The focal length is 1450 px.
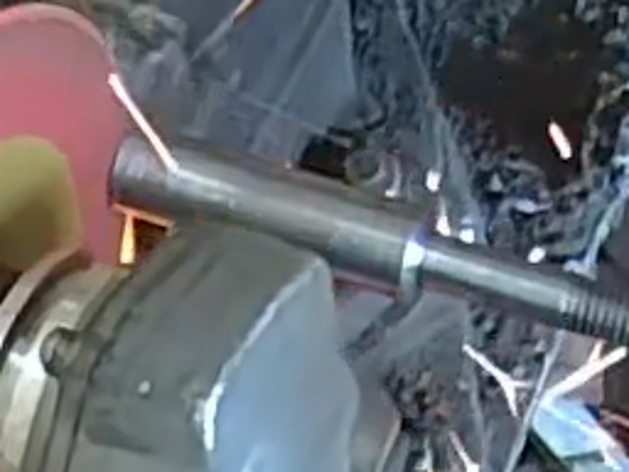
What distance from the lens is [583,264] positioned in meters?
0.461

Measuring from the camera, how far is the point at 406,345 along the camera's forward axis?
0.427 m

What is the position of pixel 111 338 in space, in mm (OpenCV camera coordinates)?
(-25, 13, 182)

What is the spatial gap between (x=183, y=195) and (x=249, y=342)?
62 millimetres

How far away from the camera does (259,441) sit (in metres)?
0.184

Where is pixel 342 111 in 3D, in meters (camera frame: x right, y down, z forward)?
(0.008, -0.037, 0.430)

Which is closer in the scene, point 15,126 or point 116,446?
point 116,446

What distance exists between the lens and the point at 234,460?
0.591 feet

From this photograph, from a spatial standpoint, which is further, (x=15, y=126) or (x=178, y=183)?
(x=178, y=183)

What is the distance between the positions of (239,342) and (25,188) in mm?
48

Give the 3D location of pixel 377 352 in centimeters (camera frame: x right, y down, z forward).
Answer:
(1.8, 3.4, 42.3)

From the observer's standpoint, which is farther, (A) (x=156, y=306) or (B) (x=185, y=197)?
(B) (x=185, y=197)

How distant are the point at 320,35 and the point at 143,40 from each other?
0.440ft

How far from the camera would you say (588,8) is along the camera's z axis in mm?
509

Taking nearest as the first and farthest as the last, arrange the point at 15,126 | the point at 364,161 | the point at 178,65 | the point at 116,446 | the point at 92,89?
the point at 116,446, the point at 15,126, the point at 92,89, the point at 178,65, the point at 364,161

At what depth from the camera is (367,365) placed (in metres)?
0.424

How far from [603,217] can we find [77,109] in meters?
0.272

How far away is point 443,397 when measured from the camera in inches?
16.77

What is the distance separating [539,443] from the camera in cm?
125.2

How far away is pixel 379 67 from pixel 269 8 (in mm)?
105

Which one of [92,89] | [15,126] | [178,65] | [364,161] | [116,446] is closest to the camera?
[116,446]

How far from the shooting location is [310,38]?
38.4 cm

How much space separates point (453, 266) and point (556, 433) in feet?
3.473
